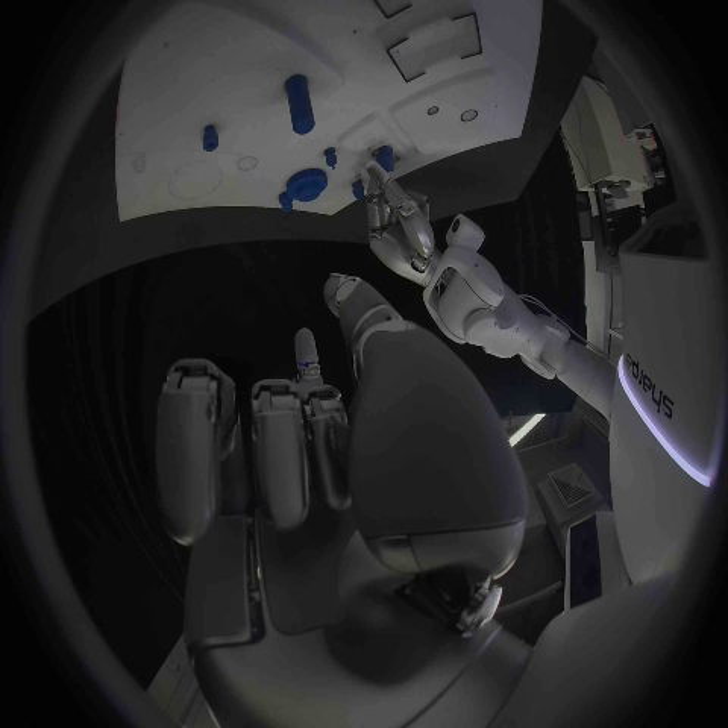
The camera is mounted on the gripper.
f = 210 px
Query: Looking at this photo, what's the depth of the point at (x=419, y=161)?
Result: 26.1 centimetres.
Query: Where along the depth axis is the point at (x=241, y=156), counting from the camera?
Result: 15.4 centimetres.
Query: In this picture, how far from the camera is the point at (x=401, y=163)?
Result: 25.1 centimetres.
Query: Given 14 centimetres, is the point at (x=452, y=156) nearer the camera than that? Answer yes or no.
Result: No.
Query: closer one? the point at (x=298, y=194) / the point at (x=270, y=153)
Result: The point at (x=270, y=153).
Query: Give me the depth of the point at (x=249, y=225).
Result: 31.9 centimetres.
